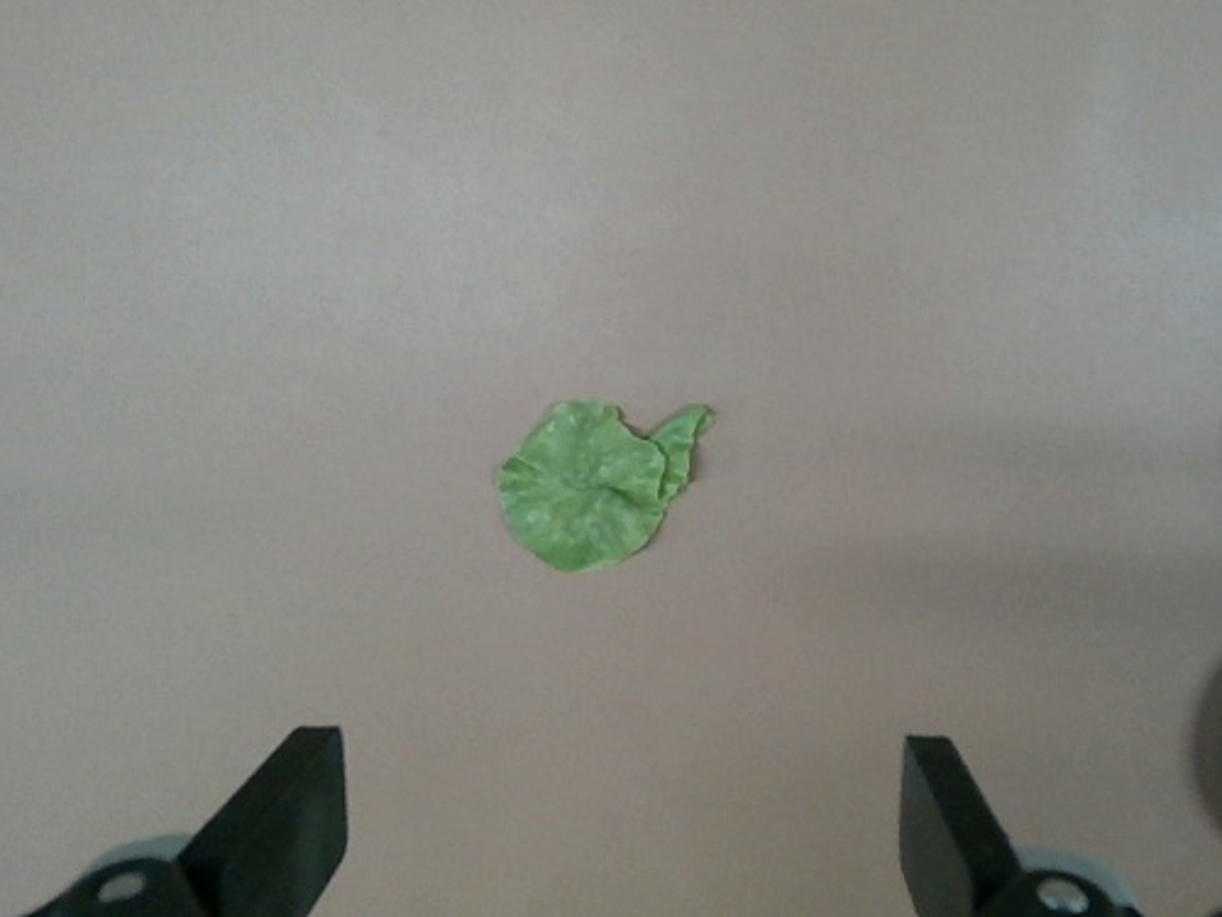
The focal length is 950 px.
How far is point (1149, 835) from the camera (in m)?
0.642
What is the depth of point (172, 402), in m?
0.629
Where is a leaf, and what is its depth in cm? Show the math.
Location: (587, 487)
Opposite edges: (538, 429), (663, 510)
Span in pixels = sqrt((663 - 538)^2 + (510 - 429)^2) = 149 px
Actual span ≈ 9.8 cm
Distance = focal length * actual span / span in pixels = 950 * 9.8 / 149 = 62.5 cm
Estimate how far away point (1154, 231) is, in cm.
59.8
